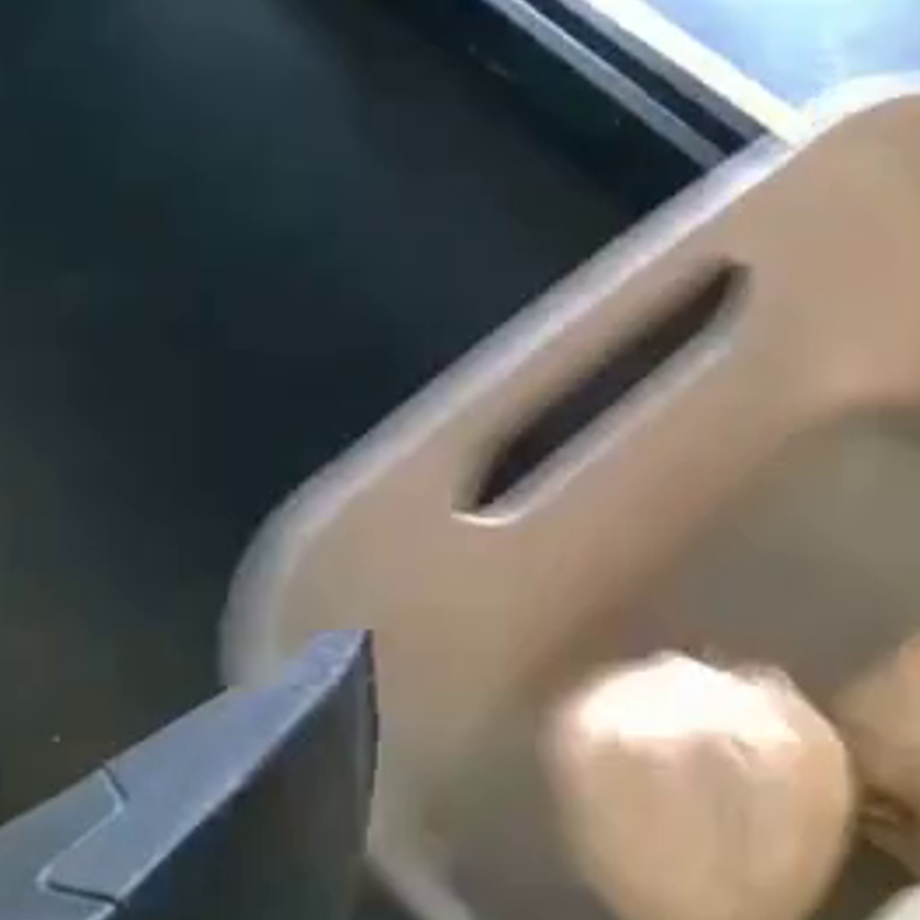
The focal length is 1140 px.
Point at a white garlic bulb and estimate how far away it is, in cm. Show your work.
Pixel: (697, 767)
Edges: (611, 905), (848, 819)
Apparent span = sqrt((848 - 611)^2 + (905 - 819)^2) = 252 px
Physical span: about 3.6 cm
Depth = focal length * physical span / apparent span = 1140 * 3.6 / 252 = 16.3 cm
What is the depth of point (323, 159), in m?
0.28
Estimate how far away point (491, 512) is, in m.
0.17
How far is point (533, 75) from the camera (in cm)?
28.2
